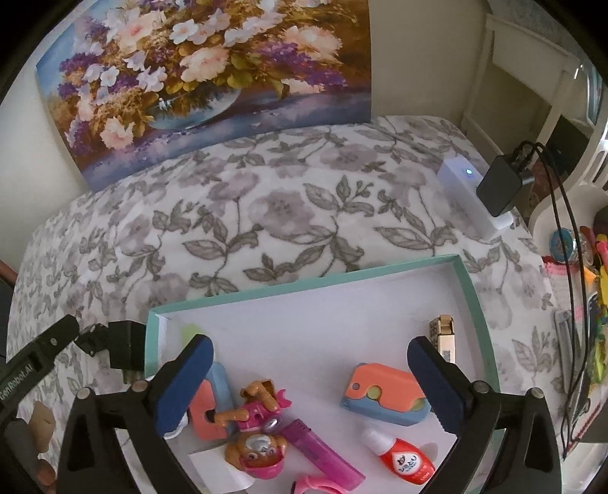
Prompt: Estimate how far from the lens the spot at (242, 292) is.
1. 0.11 meters 2. 0.18 meters 3. 0.04 meters 4. 0.06 meters
Response: 2.

Prompt: The black plug located at (500, 184) — depth?
1. 0.17 meters 2. 0.09 meters 3. 0.31 meters
Response: 1.

Prompt: Say the depth of the orange-and-blue toy located at (384, 395).
1. 0.28 meters 2. 0.56 meters 3. 1.11 meters 4. 0.14 meters
Response: 4.

Prompt: From the camera's point of view, is the red glue bottle located at (403, 456) or the gold lighter located at (445, 334) farther away?
1. the red glue bottle 2. the gold lighter
Response: 2.

Prompt: Need the camera-distance difference: the white power strip located at (471, 198) minus the purple lighter located at (323, 452).
1. 0.04 meters 2. 0.08 meters
Response: 2.

Prompt: So how far away from us is the teal-rimmed white tray located at (304, 281) in this picture?
1. 0.18 meters 2. 0.63 meters 3. 0.10 meters 4. 0.33 meters
Response: 1.

